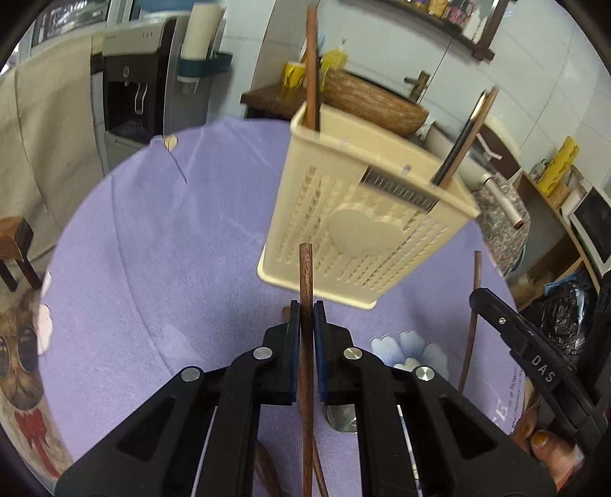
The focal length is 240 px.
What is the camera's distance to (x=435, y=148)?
617mm

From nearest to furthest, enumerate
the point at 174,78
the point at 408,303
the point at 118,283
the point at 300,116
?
the point at 300,116 < the point at 118,283 < the point at 408,303 < the point at 174,78

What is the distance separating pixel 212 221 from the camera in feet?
0.826

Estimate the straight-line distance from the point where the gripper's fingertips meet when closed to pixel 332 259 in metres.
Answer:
0.070

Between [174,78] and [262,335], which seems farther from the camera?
[174,78]

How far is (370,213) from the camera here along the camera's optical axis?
0.149 m

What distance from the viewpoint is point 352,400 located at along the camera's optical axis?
0.067 m

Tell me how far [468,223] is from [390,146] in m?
0.394

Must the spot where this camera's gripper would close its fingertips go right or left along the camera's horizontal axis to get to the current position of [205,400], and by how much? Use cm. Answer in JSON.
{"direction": "left", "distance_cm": 3.3}

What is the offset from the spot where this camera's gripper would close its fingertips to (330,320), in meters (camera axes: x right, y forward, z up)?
(0.024, 0.092, -0.038)

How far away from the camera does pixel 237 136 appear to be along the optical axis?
376 mm

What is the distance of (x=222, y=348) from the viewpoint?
17.5 centimetres

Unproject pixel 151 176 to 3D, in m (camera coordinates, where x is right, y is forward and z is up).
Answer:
(-0.214, 0.264, 0.098)

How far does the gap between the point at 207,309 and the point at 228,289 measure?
29 millimetres

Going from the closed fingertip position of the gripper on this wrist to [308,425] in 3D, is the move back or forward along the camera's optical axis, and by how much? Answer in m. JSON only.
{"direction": "back", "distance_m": 0.018}

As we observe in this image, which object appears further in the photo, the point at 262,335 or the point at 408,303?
the point at 408,303

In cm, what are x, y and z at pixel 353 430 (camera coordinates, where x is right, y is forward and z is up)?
(4.2, 15.5, -16.0)

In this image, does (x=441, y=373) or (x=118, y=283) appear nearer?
(x=118, y=283)

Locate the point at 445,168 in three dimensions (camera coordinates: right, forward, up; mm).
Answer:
(121, 170, 68)

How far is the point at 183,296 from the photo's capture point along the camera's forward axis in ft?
0.625

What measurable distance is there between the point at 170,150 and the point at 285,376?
0.369m

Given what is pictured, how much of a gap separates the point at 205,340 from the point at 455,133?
2.974 ft

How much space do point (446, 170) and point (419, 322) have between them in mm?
178

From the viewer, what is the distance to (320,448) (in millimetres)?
140

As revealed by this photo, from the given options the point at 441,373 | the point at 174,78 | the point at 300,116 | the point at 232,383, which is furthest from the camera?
the point at 174,78

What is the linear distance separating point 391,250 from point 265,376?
0.136m

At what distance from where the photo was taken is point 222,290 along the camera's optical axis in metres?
0.207
